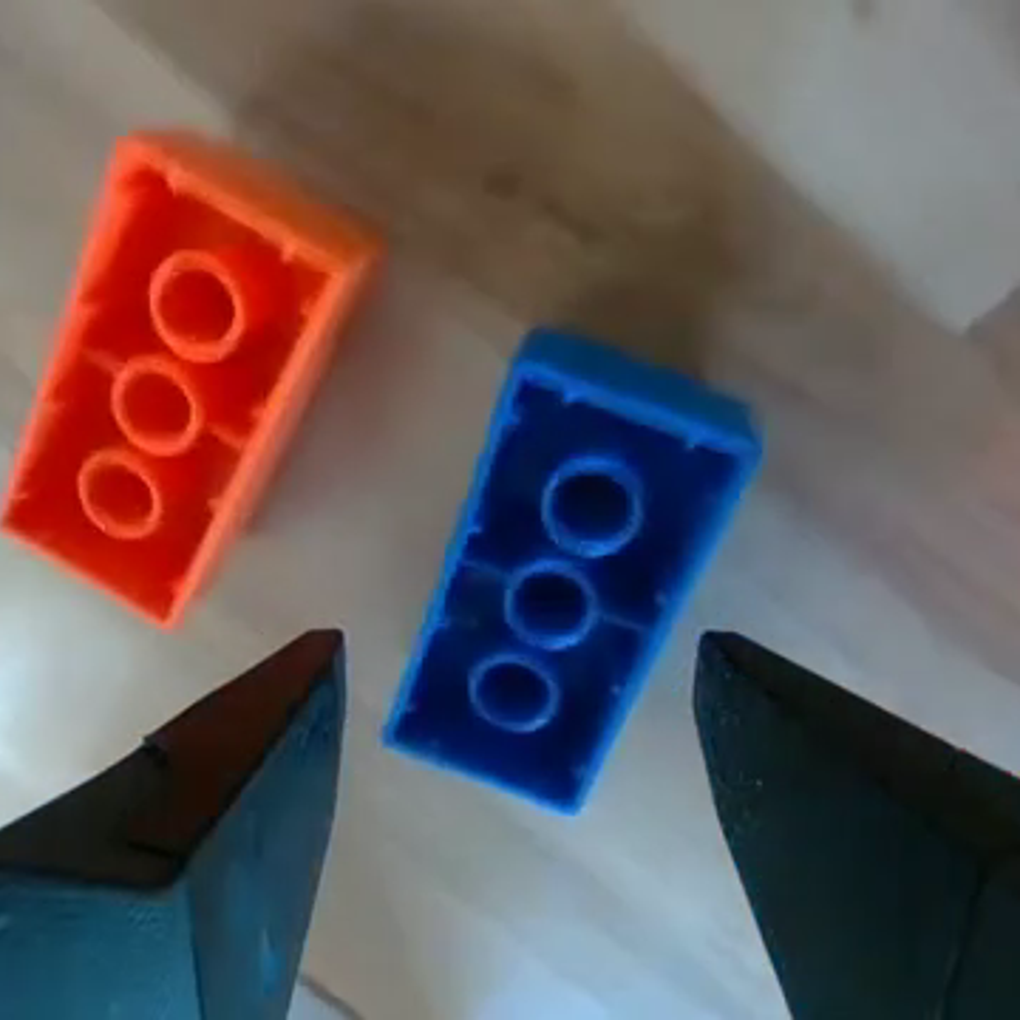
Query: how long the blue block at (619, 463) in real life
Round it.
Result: 7 cm.
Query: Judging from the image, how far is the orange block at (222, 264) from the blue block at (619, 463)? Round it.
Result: 6 cm.
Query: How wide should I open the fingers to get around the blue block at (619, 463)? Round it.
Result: 3 cm.
